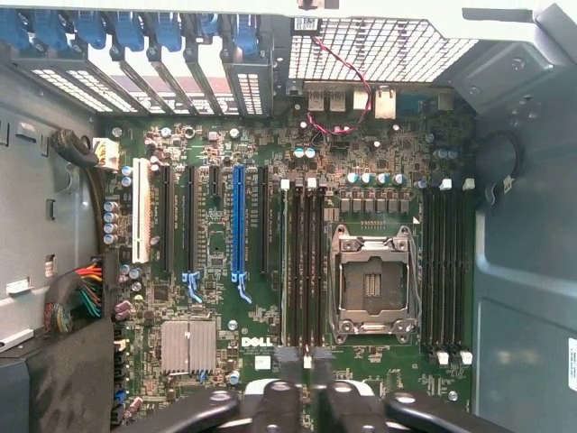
Q: Looking at this photo, what's the depth of the CPU socket at column 371, row 289? A rough figure will do.
A: 0.31 metres
Q: Tell me the distance from the viewpoint to the surface at column 319, row 133. A rough figure will do.
A: 0.31 metres
Q: How much distance separates the camera from the surface at column 25, row 337? A rough figure will do.
A: 0.21 metres
Q: Estimate depth: the surface at column 353, row 207. A rough figure will do.
A: 0.30 metres
